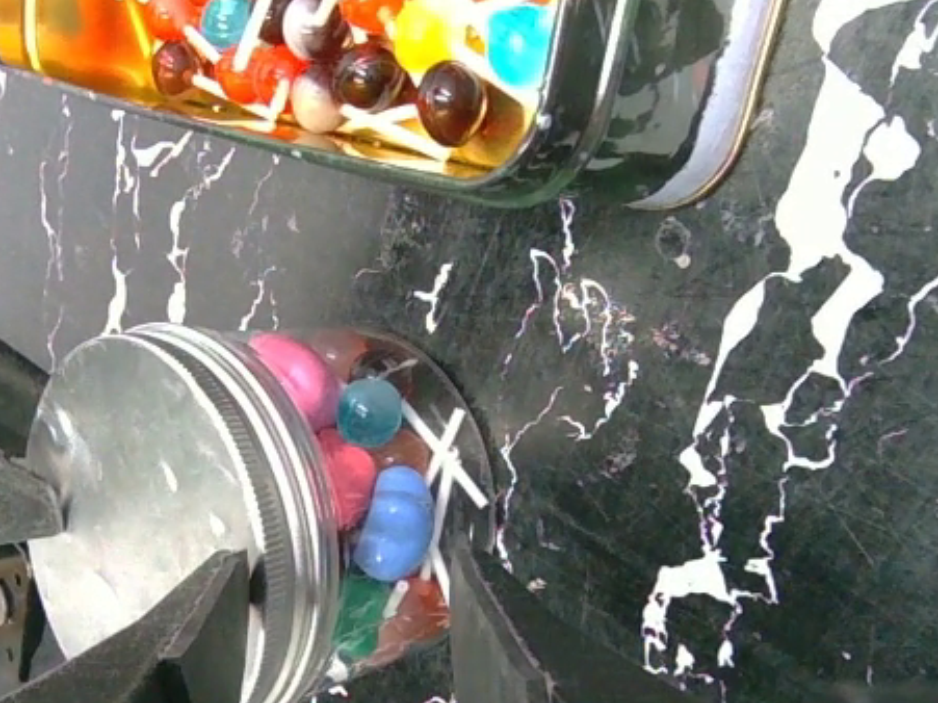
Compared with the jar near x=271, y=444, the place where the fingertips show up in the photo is lower.
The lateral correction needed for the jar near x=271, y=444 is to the left.
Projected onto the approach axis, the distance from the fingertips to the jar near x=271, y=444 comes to 0.021 meters.
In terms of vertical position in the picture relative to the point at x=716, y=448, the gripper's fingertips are further down.
